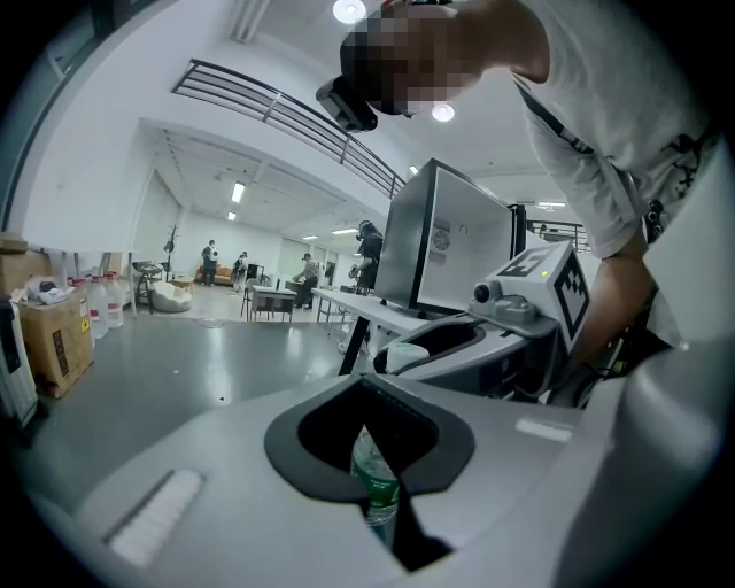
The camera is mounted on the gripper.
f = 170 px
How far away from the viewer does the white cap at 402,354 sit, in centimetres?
13.5 centimetres
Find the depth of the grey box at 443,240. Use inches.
26.9 inches
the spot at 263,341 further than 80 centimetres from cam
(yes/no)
Yes
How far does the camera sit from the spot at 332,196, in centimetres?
348.8 centimetres
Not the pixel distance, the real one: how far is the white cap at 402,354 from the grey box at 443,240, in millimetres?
687 millimetres
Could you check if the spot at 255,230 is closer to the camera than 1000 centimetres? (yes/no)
Yes
